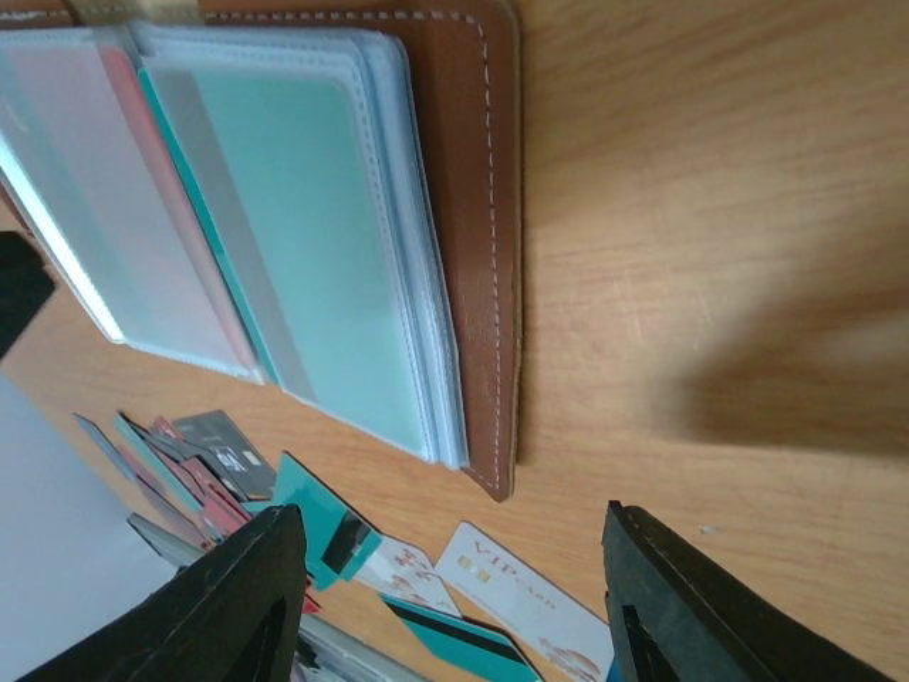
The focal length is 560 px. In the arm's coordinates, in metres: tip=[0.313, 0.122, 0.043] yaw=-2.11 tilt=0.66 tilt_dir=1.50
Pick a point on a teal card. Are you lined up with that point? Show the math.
Teal card: pixel (306, 242)
Spot straight below the gripper: (548, 410)
Offset right in the picture ≈ -0.049 m
Offset up in the picture ≈ 0.030 m
Picture right, in the arm's axes = (cos(yaw), sin(yaw)) = (cos(-2.11), sin(-2.11)) = (-0.513, -0.858)
Picture up, in the arm's axes = (-sin(yaw), cos(yaw)) = (0.858, -0.513)
Move = offset right * picture right + offset up * picture up = -0.049 * (-0.513, -0.858) + 0.030 * (0.858, -0.513) = (0.051, 0.027) m
Goal = tip + move = (0.313, 0.122) + (0.051, 0.027) = (0.364, 0.149) m
Length of the move = sqrt(0.051^2 + 0.027^2) = 0.058 m
Lined up (within 0.02 m)? 0.058 >= 0.02, so no
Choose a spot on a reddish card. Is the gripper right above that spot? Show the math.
Reddish card: pixel (100, 199)
Spot straight below the gripper: (548, 410)
Offset right in the picture ≈ -0.116 m
Offset up in the picture ≈ 0.023 m
Picture right, in the arm's axes = (cos(yaw), sin(yaw)) = (cos(-2.11), sin(-2.11)) = (-0.513, -0.858)
Picture up, in the arm's axes = (-sin(yaw), cos(yaw)) = (0.858, -0.513)
Move = offset right * picture right + offset up * picture up = -0.116 * (-0.513, -0.858) + 0.023 * (0.858, -0.513) = (0.079, 0.088) m
Goal = tip + move = (0.313, 0.122) + (0.079, 0.088) = (0.392, 0.210) m
Length of the move = sqrt(0.079^2 + 0.088^2) = 0.118 m
Lined up (within 0.02 m)? 0.118 >= 0.02, so no
